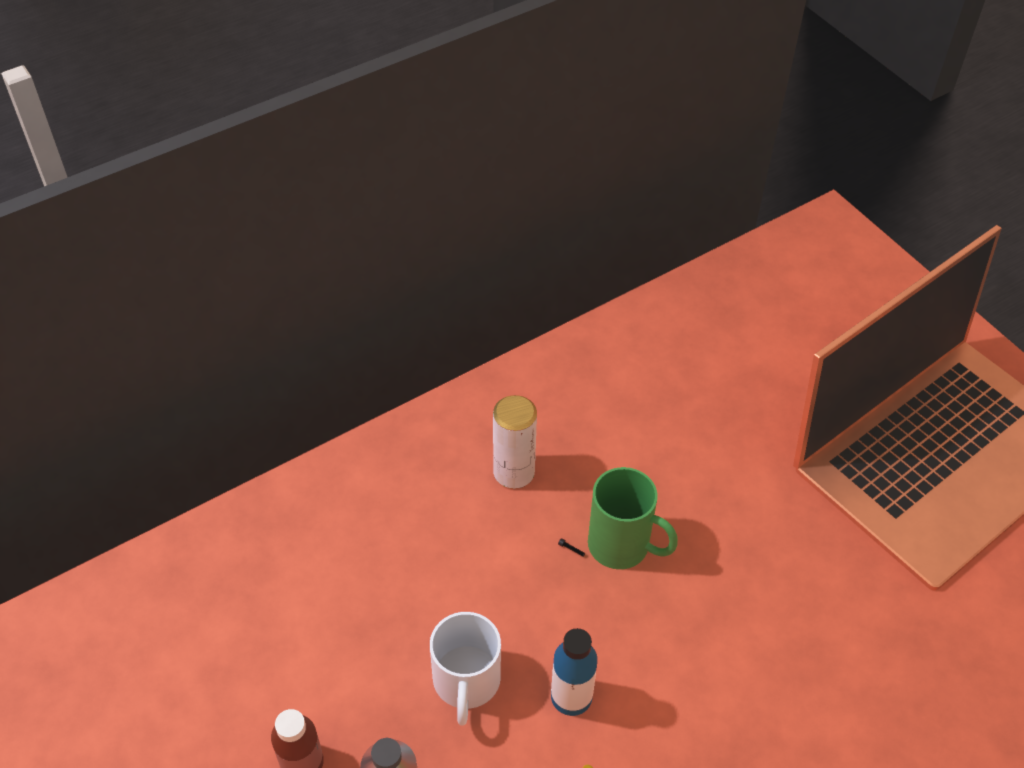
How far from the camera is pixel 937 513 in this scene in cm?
158.3

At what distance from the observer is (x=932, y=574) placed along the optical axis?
1.53 meters

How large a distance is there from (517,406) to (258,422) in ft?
1.49

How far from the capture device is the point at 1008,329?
2.65 meters

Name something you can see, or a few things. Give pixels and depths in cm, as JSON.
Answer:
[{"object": "laptop", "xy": [919, 425], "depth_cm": 166.7}, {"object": "mug", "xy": [465, 654], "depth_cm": 146.7}]

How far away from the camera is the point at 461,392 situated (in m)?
1.71

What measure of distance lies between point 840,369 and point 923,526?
22.9 centimetres

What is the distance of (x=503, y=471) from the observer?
158.5cm

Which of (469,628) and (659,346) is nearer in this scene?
(469,628)

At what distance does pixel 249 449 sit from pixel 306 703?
498 mm

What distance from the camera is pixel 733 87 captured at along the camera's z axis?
6.203ft

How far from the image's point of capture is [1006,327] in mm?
2656

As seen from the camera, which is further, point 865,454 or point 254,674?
point 865,454

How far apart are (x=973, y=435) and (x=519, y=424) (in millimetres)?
613

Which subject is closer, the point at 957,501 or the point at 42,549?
the point at 957,501

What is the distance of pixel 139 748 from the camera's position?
1.40 metres

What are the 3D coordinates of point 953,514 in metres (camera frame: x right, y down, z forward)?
(0.552, 0.163, 1.582)

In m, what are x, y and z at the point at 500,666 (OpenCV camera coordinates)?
(-0.013, 0.318, 1.426)
